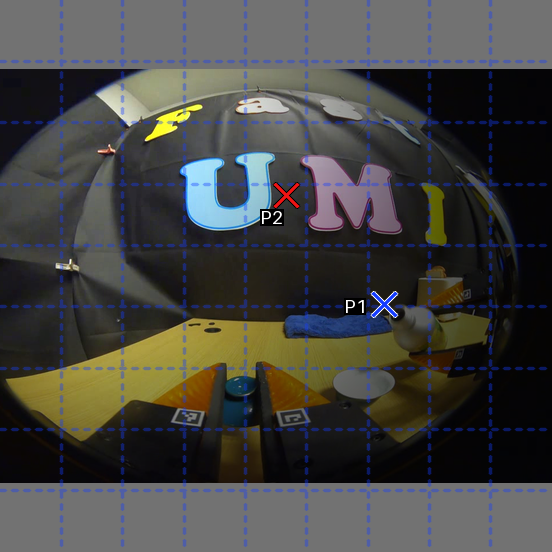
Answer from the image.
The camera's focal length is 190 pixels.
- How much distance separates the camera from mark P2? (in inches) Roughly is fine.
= 21
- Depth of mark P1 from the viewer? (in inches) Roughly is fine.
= 25
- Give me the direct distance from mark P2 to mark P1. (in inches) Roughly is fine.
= 23
